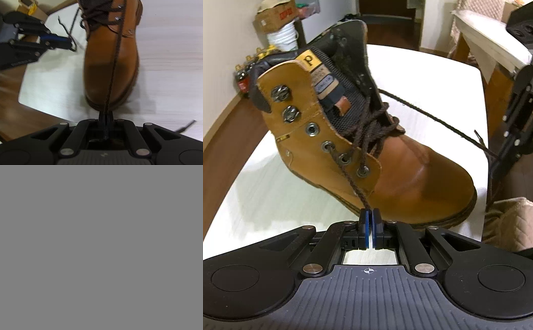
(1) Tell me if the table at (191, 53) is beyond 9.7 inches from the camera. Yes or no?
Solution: No
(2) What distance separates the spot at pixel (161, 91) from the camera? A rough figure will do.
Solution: It's 6 inches away.
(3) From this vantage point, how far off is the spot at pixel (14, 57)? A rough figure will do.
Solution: The depth is 6 inches.
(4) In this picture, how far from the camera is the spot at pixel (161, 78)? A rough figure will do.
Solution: Roughly 6 inches.
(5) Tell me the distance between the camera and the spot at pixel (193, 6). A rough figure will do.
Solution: 6 inches or so.
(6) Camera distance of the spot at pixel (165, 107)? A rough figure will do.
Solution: The camera is 6 inches from the spot at pixel (165, 107).
